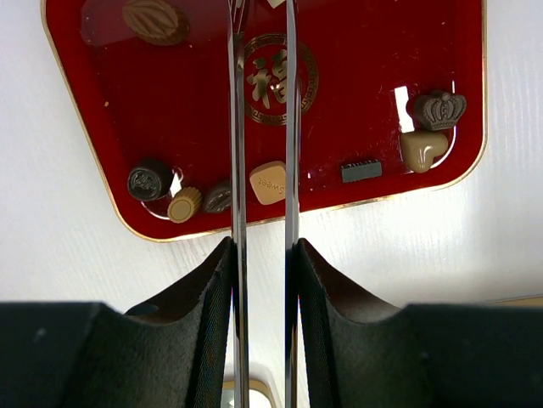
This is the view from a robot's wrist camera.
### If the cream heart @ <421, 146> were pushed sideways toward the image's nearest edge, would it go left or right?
right

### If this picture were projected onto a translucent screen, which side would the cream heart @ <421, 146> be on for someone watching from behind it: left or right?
left

